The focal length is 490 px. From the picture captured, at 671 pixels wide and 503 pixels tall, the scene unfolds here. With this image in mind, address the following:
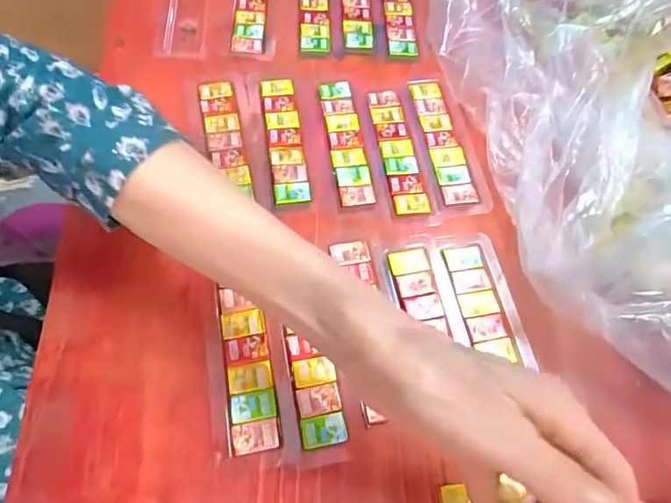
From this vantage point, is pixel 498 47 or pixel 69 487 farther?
pixel 498 47

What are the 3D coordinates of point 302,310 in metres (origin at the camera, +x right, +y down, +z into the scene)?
(-0.014, 0.026, 0.213)

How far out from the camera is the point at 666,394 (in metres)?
0.320

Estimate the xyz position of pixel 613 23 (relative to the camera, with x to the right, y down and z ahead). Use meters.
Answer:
(0.214, -0.176, 0.378)

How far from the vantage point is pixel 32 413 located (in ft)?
0.921

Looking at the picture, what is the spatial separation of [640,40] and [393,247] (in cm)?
23.0

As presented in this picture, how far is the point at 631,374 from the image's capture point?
1.078 feet

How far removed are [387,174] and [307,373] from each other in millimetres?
160

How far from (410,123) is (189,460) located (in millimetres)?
288

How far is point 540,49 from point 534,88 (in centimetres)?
3.5

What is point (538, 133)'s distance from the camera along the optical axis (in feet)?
1.135

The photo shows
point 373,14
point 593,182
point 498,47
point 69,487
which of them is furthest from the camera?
point 373,14

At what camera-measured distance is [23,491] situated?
0.263 m

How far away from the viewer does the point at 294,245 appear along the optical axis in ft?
0.701

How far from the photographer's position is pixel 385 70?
0.422m

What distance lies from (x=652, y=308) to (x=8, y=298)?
466mm

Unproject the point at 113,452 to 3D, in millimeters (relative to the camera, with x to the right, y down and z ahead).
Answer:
(-126, 114, 278)

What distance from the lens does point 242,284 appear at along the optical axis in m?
0.227

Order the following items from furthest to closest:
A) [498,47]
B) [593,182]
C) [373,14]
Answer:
[373,14], [498,47], [593,182]

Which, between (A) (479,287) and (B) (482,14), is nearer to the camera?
(A) (479,287)

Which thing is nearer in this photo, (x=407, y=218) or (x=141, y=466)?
(x=141, y=466)

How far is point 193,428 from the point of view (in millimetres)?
286

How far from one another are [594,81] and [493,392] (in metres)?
0.282
